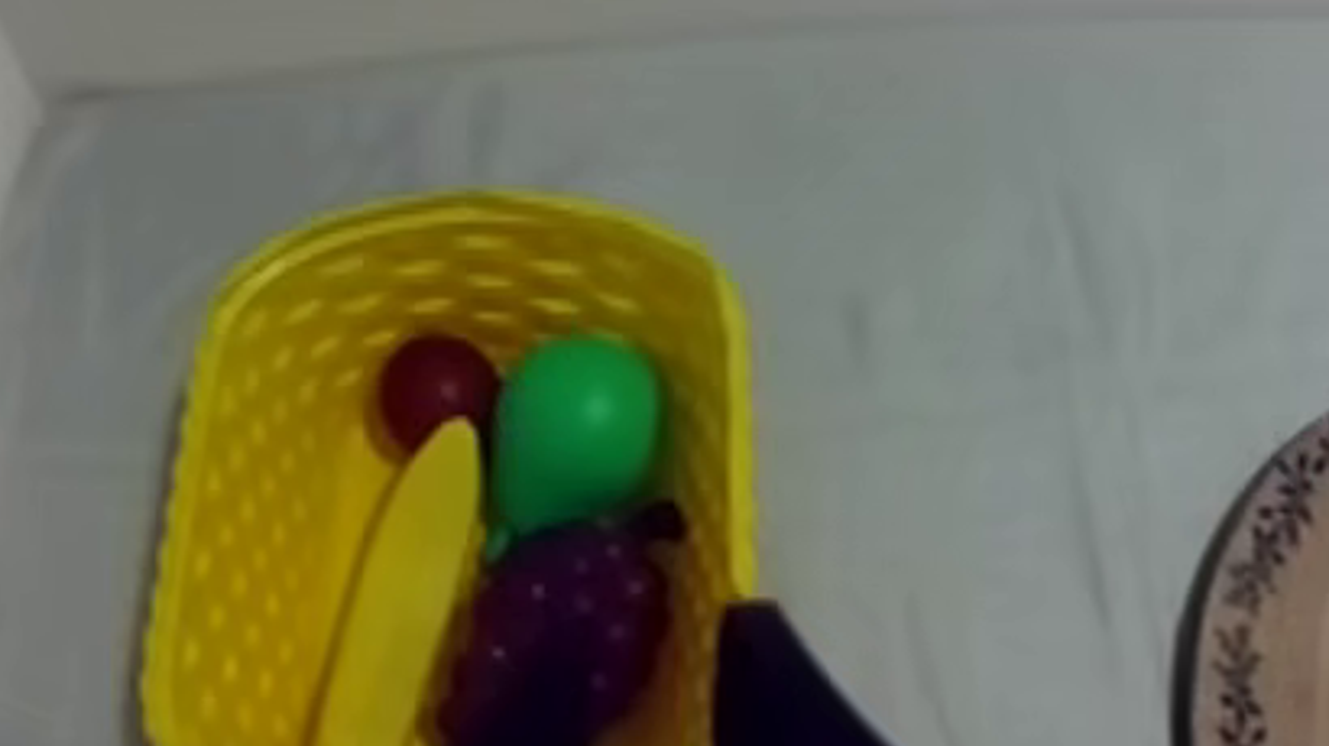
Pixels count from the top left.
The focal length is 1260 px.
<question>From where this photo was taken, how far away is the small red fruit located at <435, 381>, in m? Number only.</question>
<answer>0.482</answer>
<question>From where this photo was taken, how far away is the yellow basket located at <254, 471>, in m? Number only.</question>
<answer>0.433</answer>
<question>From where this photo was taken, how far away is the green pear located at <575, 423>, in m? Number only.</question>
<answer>0.451</answer>
